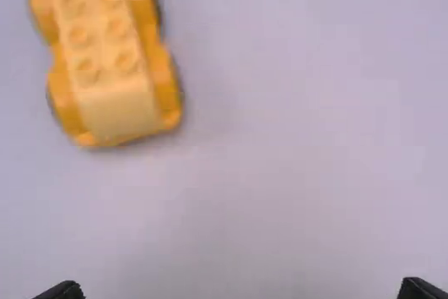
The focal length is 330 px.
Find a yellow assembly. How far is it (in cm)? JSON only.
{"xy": [114, 90], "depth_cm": 14.5}
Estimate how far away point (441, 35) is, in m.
0.228
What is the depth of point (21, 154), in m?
0.172
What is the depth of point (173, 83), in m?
0.155
